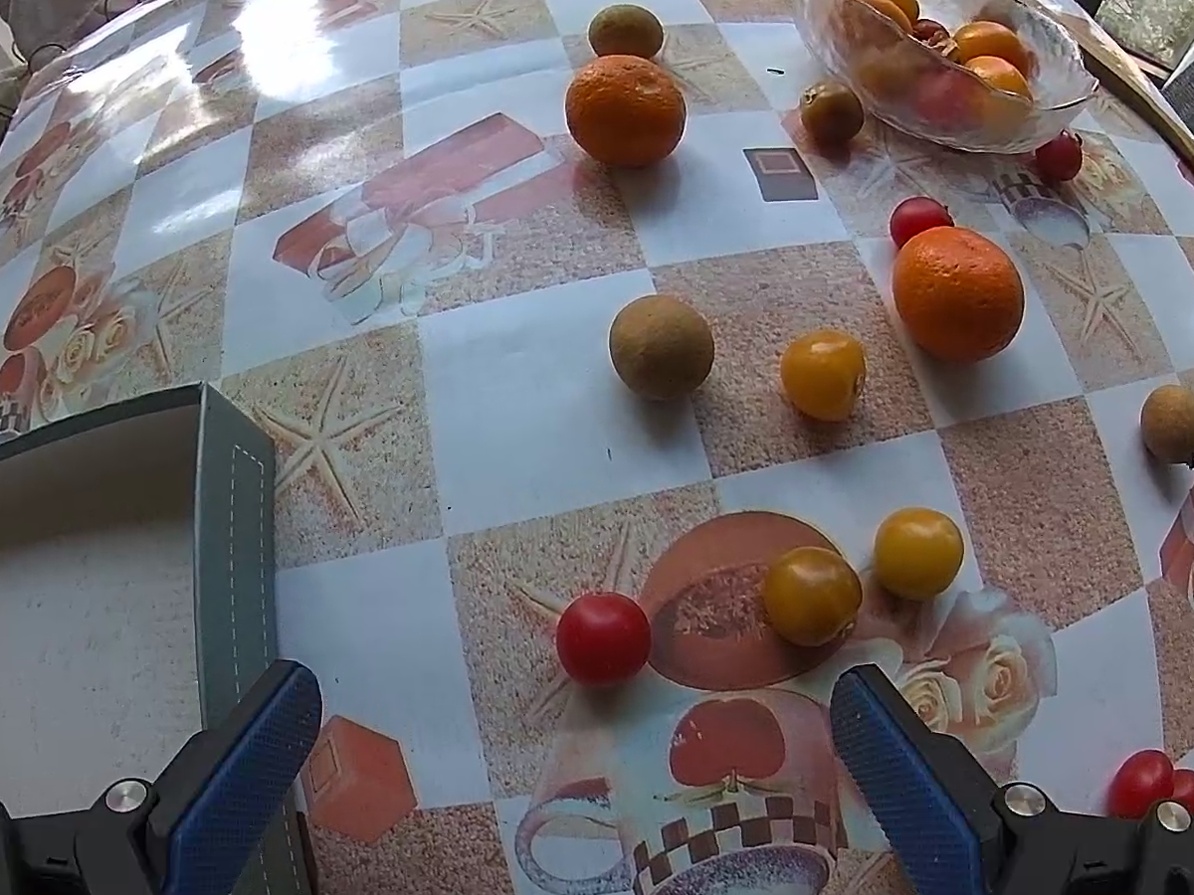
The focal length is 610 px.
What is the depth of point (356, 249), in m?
0.17
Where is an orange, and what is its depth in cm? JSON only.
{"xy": [955, 287], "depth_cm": 12.4}
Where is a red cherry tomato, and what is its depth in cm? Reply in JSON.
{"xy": [602, 633], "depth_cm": 12.0}
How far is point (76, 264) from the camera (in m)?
0.19
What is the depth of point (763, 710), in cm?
12.9
